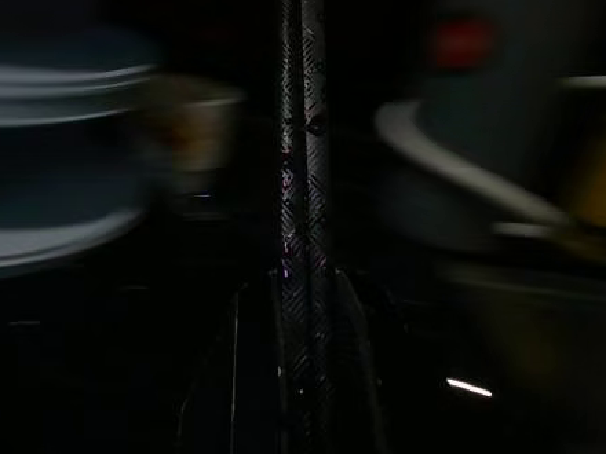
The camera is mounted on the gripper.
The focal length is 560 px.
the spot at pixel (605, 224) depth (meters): 0.493
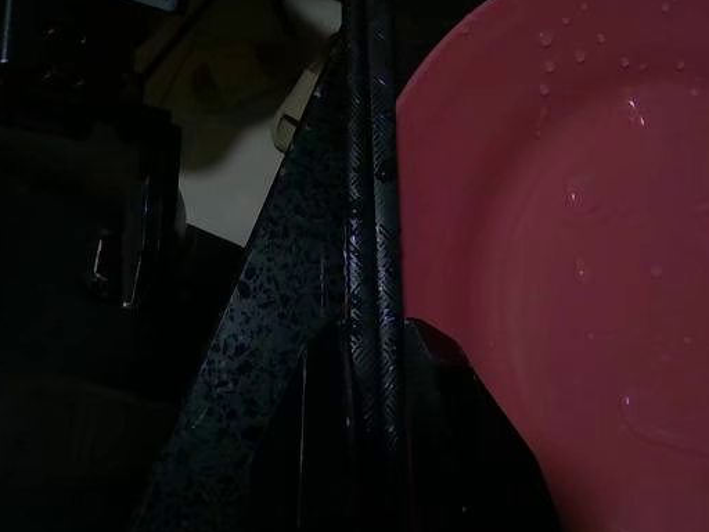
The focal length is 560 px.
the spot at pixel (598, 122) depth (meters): 0.156
